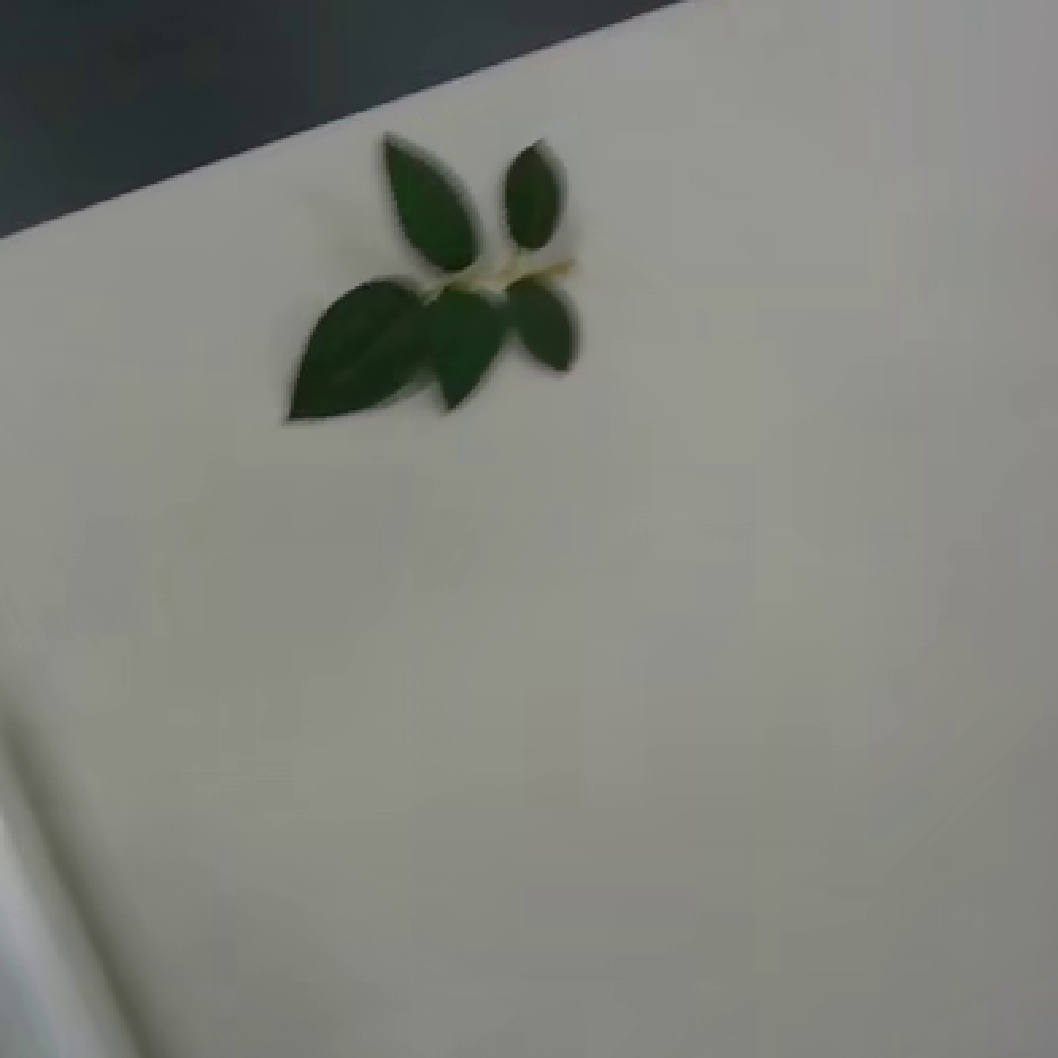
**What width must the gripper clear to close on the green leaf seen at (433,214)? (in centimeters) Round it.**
3 centimeters

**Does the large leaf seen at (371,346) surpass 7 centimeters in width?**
No

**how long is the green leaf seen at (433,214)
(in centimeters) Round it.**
6 centimeters

